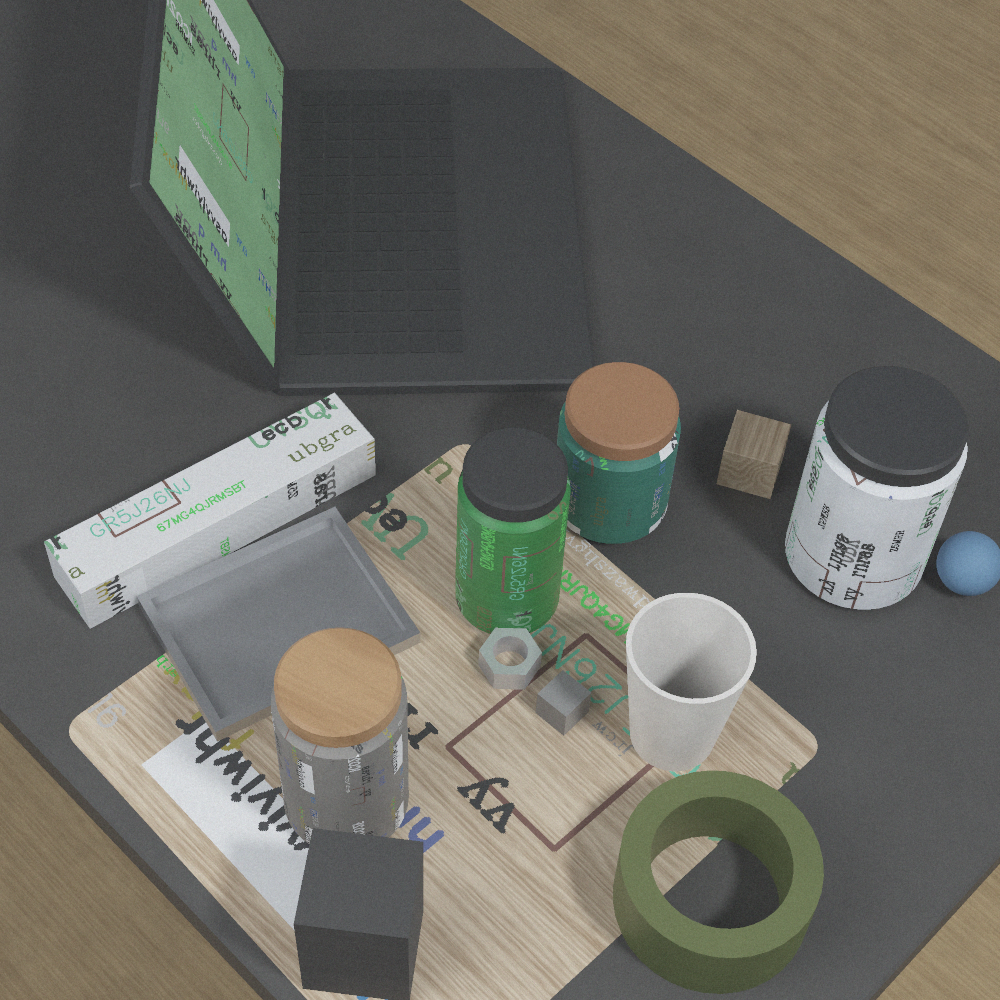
> Please report the distance between the lens and the block at column 360, row 914. Tell me briefly.
Approximately 898mm.
> Could you tell me how far apart the surface at column 209, row 838 and the block at column 360, row 914 really are? Tell me briefly.
I get 147mm.
> How far back from the lens is the surface at column 207, row 564? Tell me briefly.
Its depth is about 1107mm.
